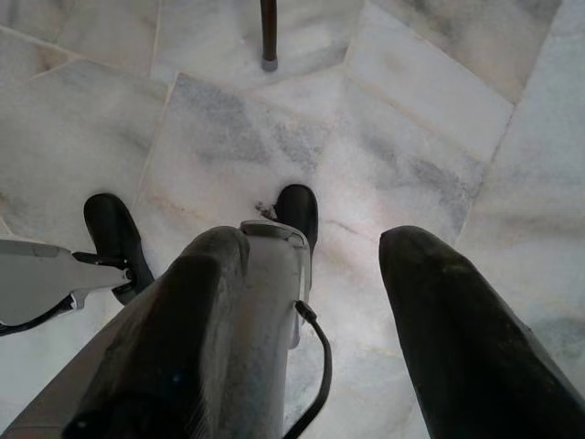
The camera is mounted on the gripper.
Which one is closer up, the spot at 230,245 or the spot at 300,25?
the spot at 230,245
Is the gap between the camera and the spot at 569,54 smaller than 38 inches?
yep
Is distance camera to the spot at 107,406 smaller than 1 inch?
nope
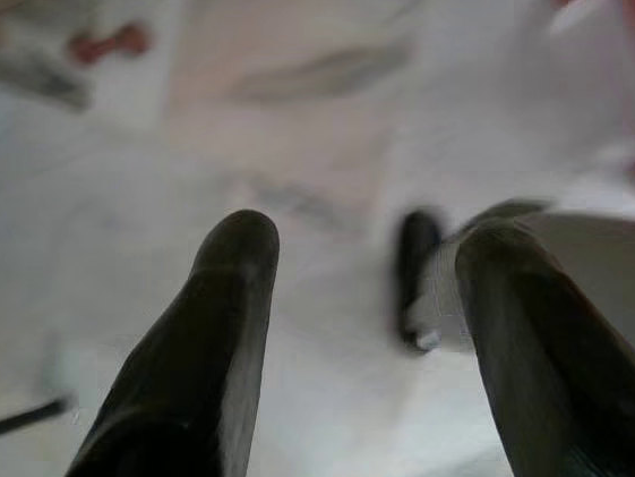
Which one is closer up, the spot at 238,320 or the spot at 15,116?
the spot at 238,320
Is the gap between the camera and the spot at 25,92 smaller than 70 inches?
yep
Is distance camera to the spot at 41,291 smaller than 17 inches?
nope
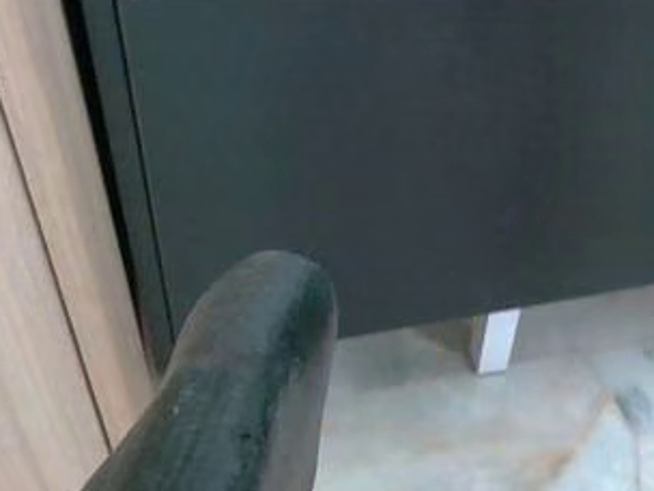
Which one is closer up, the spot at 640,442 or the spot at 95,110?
the spot at 95,110
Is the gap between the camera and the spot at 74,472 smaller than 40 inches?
yep
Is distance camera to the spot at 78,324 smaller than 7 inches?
nope
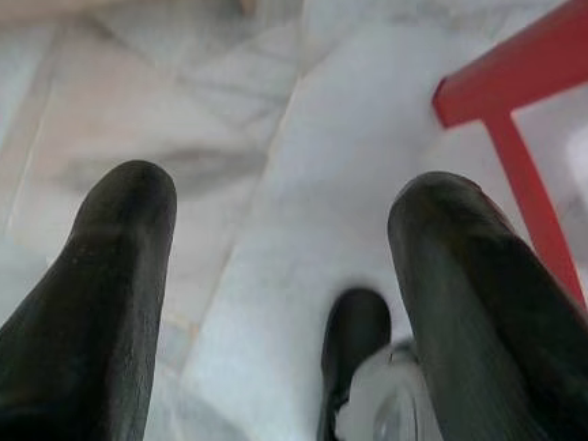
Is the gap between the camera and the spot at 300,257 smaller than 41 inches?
yep
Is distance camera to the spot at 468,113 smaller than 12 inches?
nope
